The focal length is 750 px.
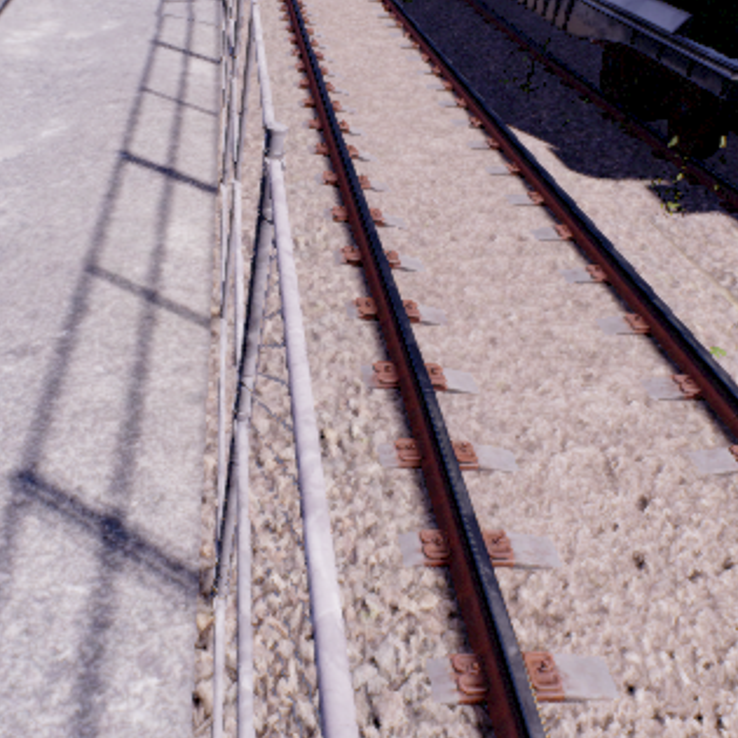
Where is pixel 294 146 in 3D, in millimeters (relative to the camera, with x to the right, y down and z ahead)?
(-778, -2329, 7438)

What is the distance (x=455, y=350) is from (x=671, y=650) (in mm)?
2168

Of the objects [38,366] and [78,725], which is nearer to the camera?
[78,725]

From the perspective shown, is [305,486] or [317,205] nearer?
[305,486]

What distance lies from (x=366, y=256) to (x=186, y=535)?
272 centimetres

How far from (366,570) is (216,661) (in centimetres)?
76

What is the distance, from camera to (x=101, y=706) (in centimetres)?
306

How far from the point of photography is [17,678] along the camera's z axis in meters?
3.08

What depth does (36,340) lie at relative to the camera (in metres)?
4.64

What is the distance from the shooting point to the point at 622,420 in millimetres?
4795

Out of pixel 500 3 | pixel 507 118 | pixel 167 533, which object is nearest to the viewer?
pixel 167 533

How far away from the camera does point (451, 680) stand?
318cm

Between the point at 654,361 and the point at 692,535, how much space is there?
159cm

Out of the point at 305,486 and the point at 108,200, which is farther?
the point at 108,200

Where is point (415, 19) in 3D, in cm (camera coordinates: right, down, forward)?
(89, -676, 1358)

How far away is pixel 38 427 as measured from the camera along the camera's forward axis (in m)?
4.08

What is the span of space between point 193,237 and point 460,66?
7.09 m

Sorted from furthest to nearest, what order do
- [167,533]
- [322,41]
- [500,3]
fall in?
[500,3]
[322,41]
[167,533]

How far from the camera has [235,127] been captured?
5.02 metres

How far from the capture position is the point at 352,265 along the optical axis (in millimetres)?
5673

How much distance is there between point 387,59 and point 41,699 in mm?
9990

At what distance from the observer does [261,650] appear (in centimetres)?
326

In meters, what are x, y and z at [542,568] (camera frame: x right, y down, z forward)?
(0.82, 0.90, 3.76)
